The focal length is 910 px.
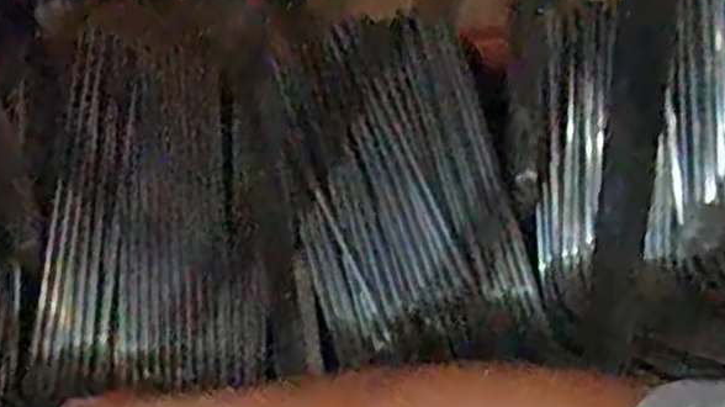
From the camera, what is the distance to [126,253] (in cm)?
103.7

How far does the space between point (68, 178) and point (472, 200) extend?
47.0 cm

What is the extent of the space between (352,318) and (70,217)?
1.117ft

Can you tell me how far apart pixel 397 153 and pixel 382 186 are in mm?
48

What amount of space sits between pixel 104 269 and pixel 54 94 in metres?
0.204

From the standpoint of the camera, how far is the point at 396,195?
1.061 m

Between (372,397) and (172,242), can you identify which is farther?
(172,242)

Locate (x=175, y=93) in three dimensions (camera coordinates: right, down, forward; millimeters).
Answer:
(-210, -124, 1017)

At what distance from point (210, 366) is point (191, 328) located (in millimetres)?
49

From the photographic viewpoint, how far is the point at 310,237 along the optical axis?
105.0cm

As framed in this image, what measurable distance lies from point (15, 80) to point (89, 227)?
181 millimetres

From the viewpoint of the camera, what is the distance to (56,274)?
1.015 meters

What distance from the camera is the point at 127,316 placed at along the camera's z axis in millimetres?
1031

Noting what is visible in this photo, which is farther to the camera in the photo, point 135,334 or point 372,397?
point 135,334

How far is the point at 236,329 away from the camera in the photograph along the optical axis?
1054mm

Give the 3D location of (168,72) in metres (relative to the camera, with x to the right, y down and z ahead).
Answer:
(-0.216, -0.146, 1.005)

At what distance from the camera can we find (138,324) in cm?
103.5

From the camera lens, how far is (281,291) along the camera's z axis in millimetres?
1063

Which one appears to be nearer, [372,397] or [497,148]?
[372,397]

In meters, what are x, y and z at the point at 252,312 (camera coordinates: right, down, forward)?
(-0.129, 0.127, 1.064)

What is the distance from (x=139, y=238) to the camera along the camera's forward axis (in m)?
1.041
